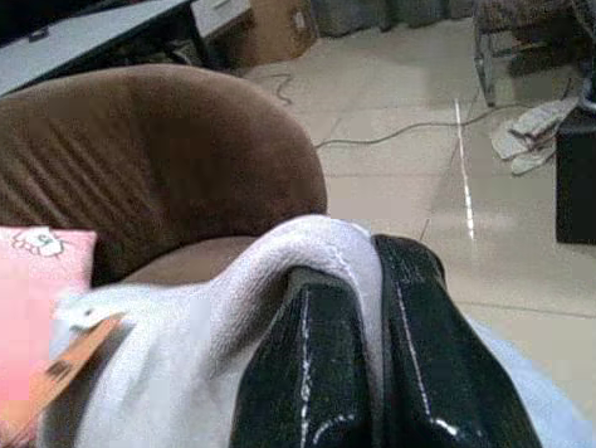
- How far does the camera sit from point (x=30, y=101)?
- 0.919 meters or so.
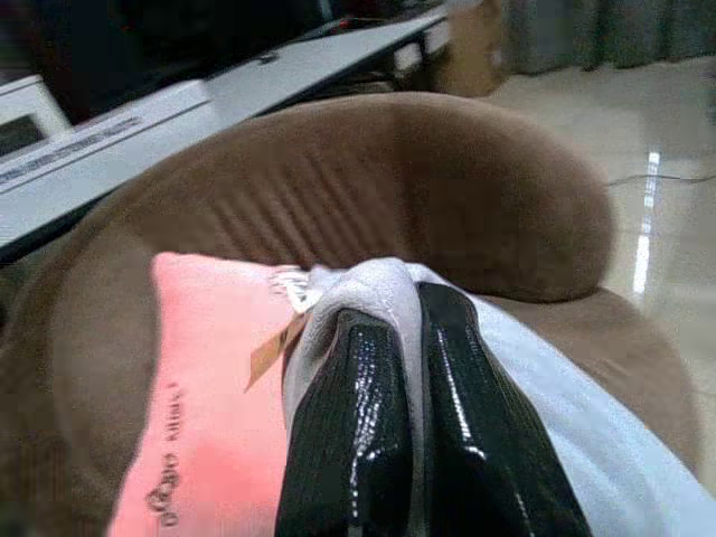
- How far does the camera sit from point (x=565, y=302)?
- 0.687 meters or so.
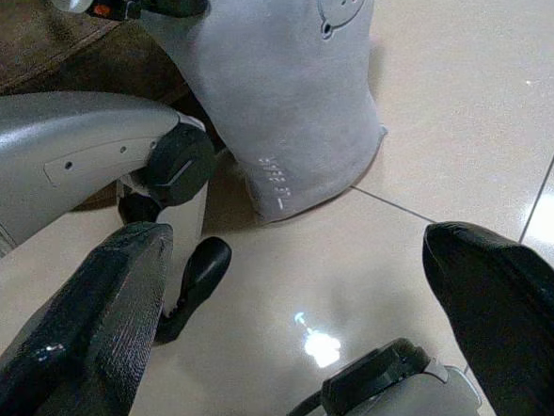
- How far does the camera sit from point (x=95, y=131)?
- 0.278 meters or so.
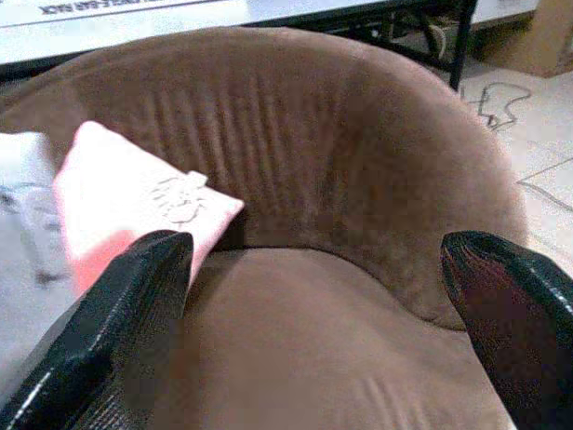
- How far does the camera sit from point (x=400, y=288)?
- 0.554 meters or so.
